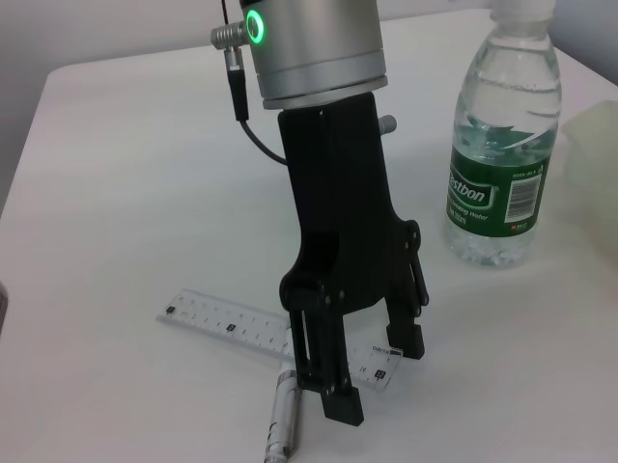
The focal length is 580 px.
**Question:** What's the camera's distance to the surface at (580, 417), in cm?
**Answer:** Its depth is about 30.3 centimetres.

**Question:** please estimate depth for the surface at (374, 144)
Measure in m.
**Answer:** Approximately 0.251 metres.

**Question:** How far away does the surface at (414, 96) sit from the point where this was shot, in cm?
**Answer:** 60.9 centimetres, roughly.

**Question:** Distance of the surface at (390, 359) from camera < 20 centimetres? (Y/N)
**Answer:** N.

